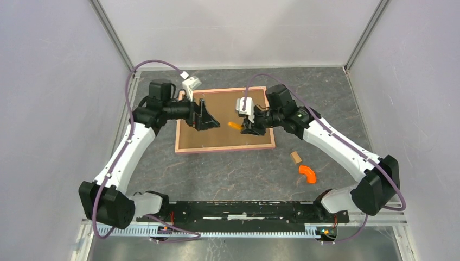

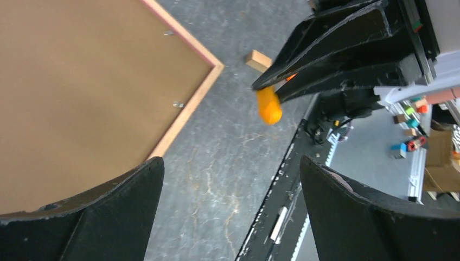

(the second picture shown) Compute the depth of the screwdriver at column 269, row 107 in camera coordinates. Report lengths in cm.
18.3
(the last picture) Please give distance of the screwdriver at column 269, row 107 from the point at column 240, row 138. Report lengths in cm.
28.1
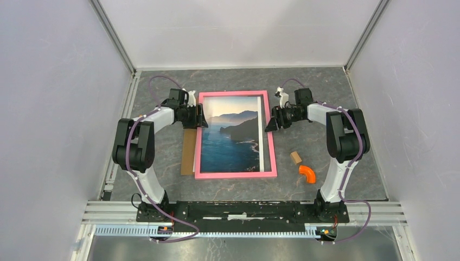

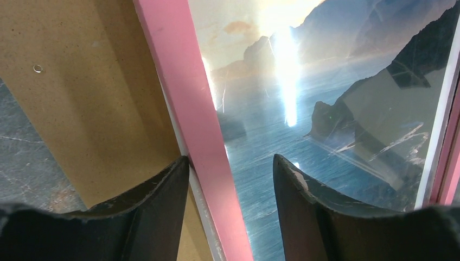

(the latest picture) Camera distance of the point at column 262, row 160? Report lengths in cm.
17.8
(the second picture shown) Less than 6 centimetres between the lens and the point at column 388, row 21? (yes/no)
no
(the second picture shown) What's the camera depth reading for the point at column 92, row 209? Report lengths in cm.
7.3
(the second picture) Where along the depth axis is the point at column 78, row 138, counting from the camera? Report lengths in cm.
31.1
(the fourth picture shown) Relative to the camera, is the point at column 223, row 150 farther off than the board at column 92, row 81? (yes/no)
yes
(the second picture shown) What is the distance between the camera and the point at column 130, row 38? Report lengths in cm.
37.3
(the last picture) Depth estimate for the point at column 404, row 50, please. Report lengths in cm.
20.4
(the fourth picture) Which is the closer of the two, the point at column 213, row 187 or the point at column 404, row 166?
point at column 213, row 187
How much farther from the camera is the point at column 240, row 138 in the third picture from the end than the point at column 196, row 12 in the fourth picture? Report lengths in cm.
33.9
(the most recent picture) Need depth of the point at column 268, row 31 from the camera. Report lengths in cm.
14.0
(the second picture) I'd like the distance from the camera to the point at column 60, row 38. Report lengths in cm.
32.2
